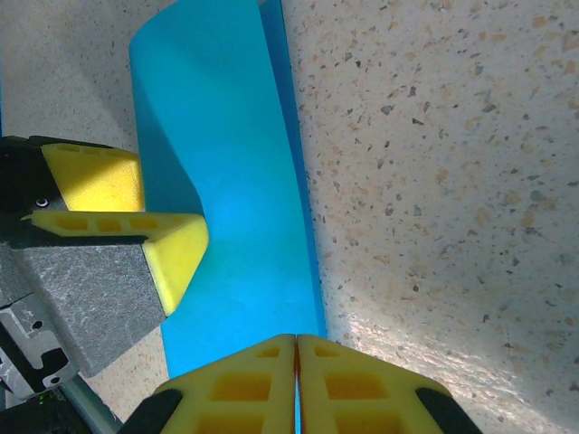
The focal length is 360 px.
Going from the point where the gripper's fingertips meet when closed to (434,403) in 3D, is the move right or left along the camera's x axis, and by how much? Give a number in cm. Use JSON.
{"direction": "right", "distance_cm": 2.3}

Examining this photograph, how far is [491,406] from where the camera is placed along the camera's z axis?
10.4 centimetres

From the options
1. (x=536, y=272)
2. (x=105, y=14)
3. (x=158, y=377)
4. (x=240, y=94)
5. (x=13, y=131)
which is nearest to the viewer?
(x=536, y=272)

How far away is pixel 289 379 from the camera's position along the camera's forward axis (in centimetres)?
6.9

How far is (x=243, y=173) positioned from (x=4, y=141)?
121mm

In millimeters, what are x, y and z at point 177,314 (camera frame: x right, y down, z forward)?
(-54, 45, 168)

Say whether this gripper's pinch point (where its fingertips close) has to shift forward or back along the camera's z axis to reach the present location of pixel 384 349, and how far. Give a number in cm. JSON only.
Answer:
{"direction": "forward", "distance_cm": 3.3}

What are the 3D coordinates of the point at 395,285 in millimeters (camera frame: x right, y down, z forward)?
(36, 22, 122)

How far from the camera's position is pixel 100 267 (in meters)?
0.113

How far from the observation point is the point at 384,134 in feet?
0.401

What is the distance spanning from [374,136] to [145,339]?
21.5 cm

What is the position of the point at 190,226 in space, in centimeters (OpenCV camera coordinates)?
(-4.0, 0.2, 14.2)

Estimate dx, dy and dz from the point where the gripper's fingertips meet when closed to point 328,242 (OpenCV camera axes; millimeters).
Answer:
(14, -26, 47)

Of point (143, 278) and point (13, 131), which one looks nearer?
point (143, 278)

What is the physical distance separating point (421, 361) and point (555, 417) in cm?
3.7

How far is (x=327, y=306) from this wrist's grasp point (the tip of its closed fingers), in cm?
5.1

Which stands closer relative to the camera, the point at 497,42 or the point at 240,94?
the point at 497,42

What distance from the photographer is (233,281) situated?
153 millimetres

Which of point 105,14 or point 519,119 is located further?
point 105,14

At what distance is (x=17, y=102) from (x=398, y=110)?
53.6cm

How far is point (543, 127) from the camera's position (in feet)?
0.303

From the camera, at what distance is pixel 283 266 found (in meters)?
0.143

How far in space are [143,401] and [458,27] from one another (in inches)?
4.92

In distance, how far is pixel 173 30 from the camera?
0.158 meters

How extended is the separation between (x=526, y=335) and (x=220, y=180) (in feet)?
0.397

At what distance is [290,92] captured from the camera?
0.477 feet

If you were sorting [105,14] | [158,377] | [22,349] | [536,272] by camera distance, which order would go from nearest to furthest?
1. [536,272]
2. [22,349]
3. [158,377]
4. [105,14]
